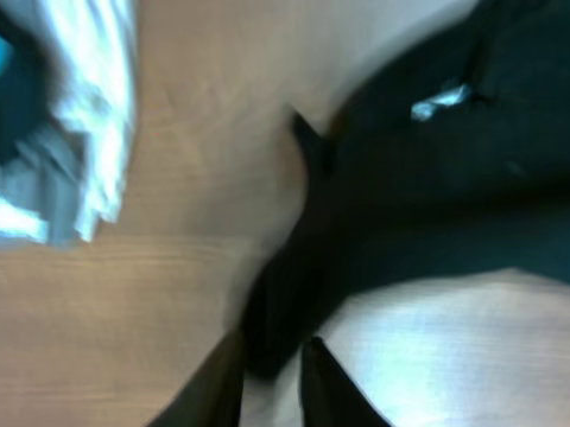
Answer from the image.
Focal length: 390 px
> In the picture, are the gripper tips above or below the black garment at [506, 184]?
Below.
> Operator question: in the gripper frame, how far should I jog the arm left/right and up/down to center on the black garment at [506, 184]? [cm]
Right by 17.1 centimetres; down by 3.2 centimetres.
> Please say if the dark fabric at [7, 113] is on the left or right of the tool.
Left.
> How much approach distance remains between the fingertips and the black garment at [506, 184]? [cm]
Approx. 19.3 centimetres.
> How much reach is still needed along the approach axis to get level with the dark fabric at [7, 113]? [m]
Approx. 0.179 metres.
